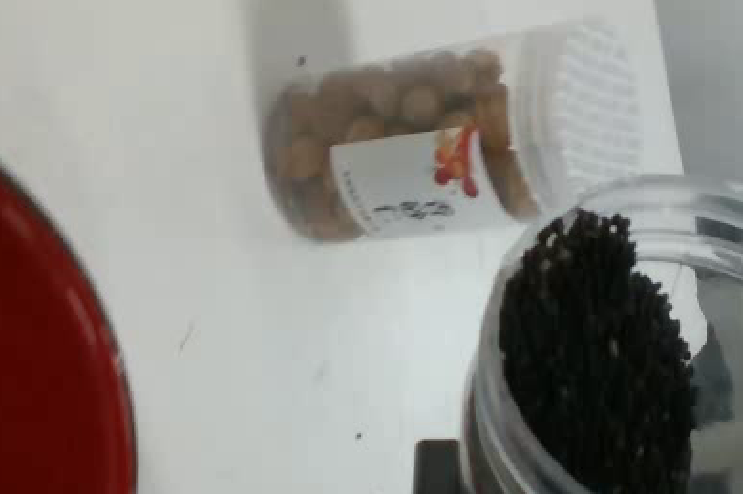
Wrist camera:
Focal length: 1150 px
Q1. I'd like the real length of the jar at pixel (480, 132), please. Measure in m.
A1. Around 0.131 m

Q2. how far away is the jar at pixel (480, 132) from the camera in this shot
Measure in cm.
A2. Around 36.6 cm

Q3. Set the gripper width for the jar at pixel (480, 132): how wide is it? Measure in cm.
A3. Around 6.0 cm

